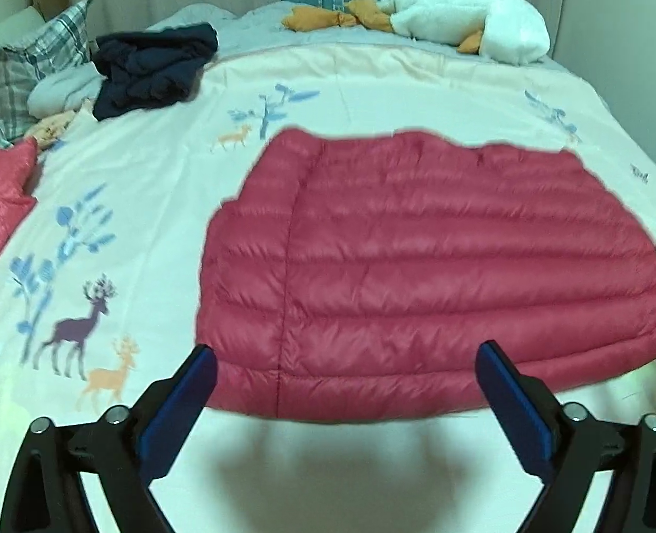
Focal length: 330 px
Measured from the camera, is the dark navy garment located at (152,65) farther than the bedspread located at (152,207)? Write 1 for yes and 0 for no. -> 1
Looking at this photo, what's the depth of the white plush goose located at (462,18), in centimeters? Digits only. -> 57.8
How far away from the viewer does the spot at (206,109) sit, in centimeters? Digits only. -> 51.6
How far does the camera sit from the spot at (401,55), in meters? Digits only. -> 0.568
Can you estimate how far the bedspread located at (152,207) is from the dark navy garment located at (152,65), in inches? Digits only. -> 15.4
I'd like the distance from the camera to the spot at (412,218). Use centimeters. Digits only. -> 20.6
